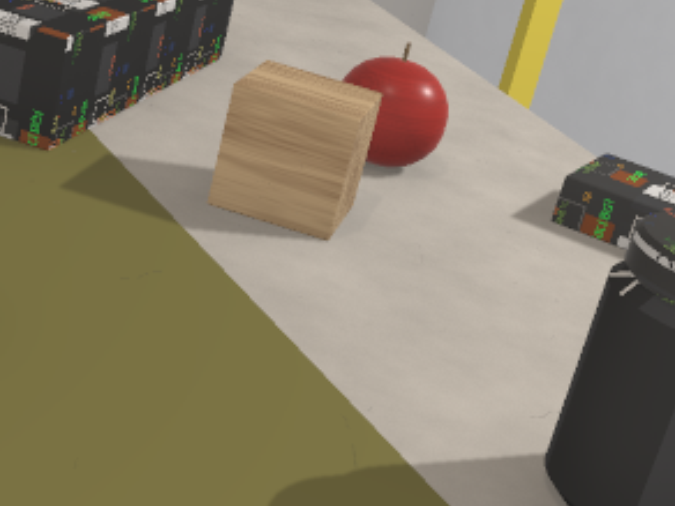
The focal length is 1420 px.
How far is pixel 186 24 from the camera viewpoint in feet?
2.712

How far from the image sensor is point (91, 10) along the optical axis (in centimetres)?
71.8

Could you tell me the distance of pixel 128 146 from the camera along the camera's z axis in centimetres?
71.5

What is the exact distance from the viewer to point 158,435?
1.482 feet

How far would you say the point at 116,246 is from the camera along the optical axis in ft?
1.933

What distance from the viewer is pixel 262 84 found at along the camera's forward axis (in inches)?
25.70

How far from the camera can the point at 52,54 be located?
0.661 metres
